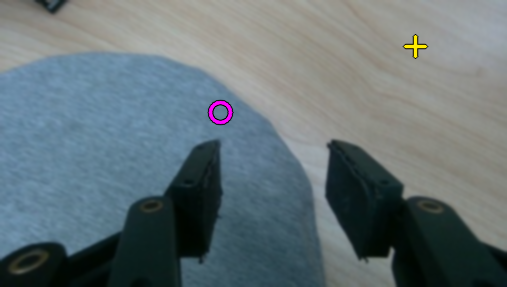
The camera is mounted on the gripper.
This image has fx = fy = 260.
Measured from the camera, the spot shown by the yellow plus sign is 6.2 in away.
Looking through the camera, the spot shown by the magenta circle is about 5.4 in away.
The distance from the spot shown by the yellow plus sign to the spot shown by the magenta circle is 4.9 in.
